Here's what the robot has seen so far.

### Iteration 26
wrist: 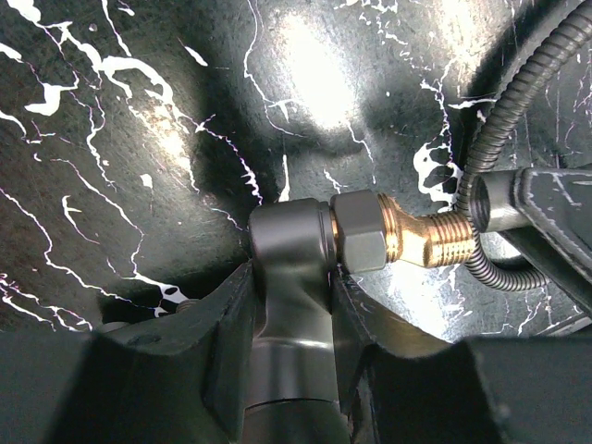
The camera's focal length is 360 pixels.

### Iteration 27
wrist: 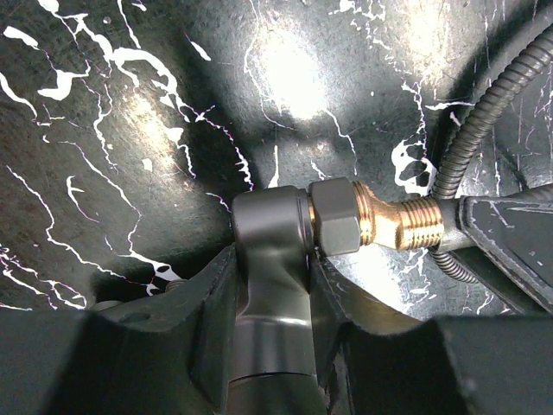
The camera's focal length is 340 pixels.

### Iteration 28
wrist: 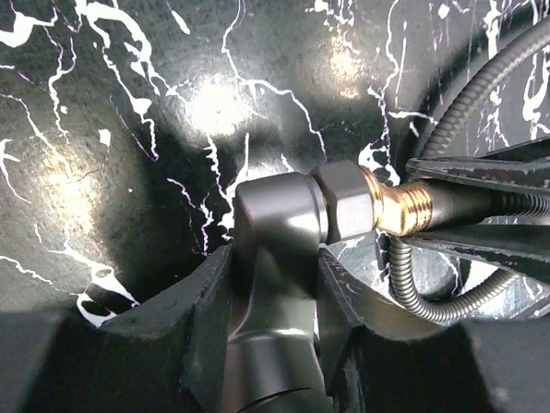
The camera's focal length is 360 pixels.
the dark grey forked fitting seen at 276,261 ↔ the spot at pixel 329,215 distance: 24mm
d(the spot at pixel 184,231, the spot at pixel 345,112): 106mm
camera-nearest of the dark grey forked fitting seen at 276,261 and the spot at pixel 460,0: the dark grey forked fitting seen at 276,261
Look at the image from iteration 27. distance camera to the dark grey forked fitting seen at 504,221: 122mm
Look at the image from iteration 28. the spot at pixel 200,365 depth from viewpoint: 84mm
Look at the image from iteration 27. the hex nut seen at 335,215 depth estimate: 117mm
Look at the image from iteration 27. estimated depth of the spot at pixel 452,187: 190mm
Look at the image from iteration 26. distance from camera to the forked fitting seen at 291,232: 122mm
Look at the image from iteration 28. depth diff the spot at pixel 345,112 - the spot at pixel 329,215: 74mm
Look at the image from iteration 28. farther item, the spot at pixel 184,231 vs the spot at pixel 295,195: the spot at pixel 184,231
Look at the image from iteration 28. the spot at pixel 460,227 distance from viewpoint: 137mm
